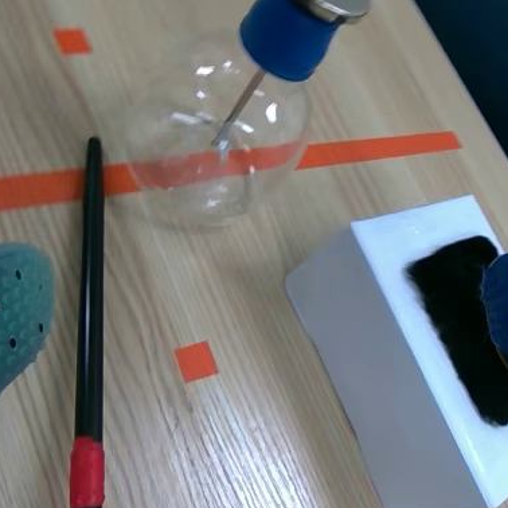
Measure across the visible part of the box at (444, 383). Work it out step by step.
Physical size ≈ 15.3 cm
Edge pixels: (371, 219), (499, 506)
Size in pixels = sqrt((499 - 371)^2 + (506 - 219)^2) = 314 px
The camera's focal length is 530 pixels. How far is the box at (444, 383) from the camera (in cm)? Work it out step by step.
Distance = focal length * physical size / size in pixels = 530 * 15.3 / 314 = 25.8 cm
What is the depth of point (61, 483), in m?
0.227
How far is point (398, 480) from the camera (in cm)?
28.5
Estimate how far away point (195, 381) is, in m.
0.277
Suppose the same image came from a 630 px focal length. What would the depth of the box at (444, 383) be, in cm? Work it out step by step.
Distance = focal length * physical size / size in pixels = 630 * 15.3 / 314 = 30.7 cm
